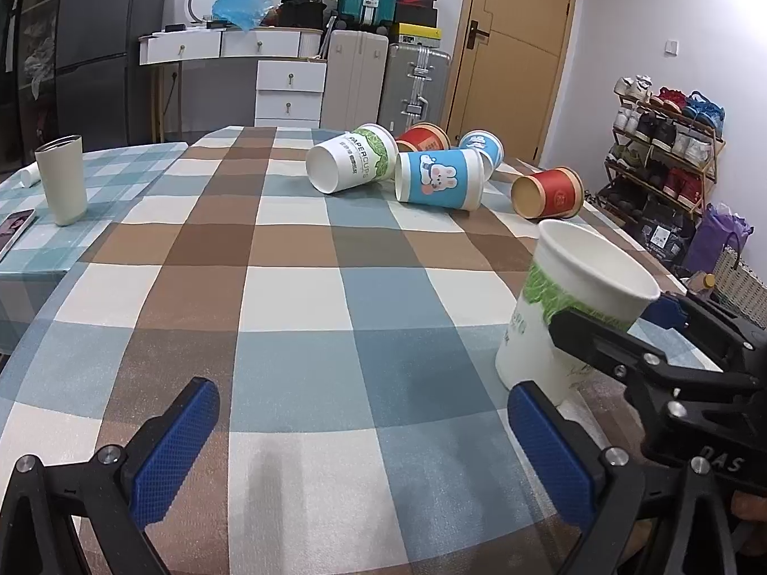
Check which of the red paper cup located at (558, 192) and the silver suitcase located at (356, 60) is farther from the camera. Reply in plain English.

It would be the silver suitcase.

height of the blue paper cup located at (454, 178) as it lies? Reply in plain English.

I'd say 6.3 cm.

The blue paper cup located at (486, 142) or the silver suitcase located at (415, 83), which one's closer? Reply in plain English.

The blue paper cup is nearer.

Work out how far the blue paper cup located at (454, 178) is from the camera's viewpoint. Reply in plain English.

Approximately 33.5 cm.

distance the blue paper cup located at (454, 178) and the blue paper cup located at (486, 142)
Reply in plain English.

I'd say 19.4 cm.

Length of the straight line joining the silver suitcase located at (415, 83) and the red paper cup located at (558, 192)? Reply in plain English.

The distance is about 154.4 cm.

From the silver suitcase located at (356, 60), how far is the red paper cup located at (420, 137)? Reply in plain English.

roughly 143.9 cm

